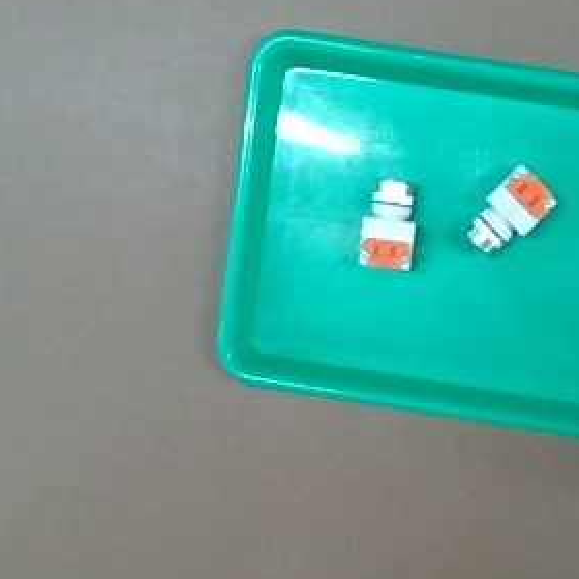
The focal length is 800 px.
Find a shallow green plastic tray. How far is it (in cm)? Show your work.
Pixel: (273, 356)
Endpoints: (441, 413), (494, 64)
Span in the image = √((494 - 441)² + (413 - 64)²) = 353 px
Real span ≈ 25.0 cm
Distance from the camera = focal length · real span / span in the image = 800 · 25.0 / 353 = 56.7 cm
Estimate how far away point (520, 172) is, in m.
0.562
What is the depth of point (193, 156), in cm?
58.7
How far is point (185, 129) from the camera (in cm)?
58.4
